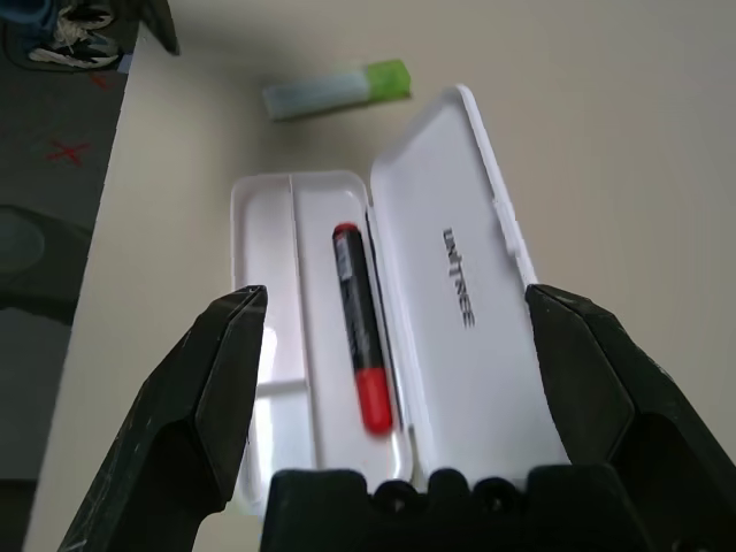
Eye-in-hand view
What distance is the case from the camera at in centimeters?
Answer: 23 centimetres
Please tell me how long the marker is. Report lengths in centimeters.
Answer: 12 centimetres
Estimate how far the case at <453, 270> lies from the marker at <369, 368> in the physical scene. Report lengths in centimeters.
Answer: 7 centimetres
